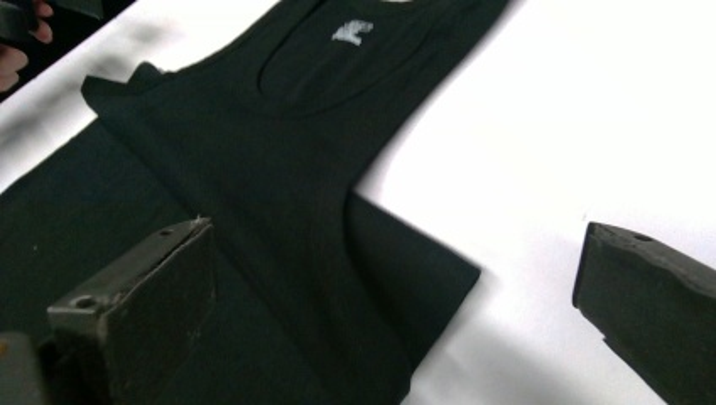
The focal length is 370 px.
Subtracting the depth of point (x=139, y=314) from that of point (x=421, y=137) gives 14.5 cm.
Of the pair point (x=433, y=85) and point (x=19, y=164), the one farther out is point (x=19, y=164).
Point (x=70, y=137) has a depth from the camera of 35.5 cm.
Between point (x=102, y=178) and point (x=482, y=134), the one that comes first in depth is point (x=482, y=134).
